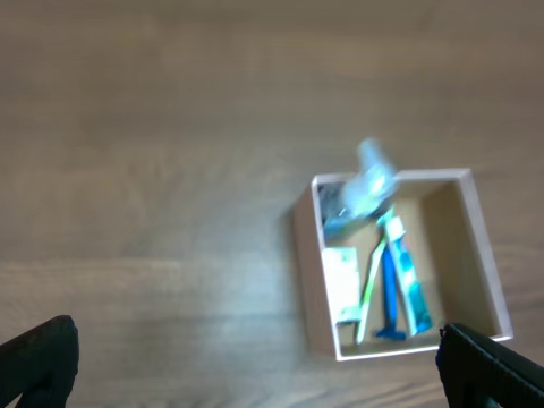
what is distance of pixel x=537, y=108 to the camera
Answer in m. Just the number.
0.624
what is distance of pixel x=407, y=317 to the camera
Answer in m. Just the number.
0.466
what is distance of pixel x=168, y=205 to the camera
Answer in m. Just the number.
0.477
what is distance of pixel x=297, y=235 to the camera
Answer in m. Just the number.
0.484
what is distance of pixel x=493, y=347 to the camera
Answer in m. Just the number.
0.078
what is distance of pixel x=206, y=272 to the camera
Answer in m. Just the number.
0.458
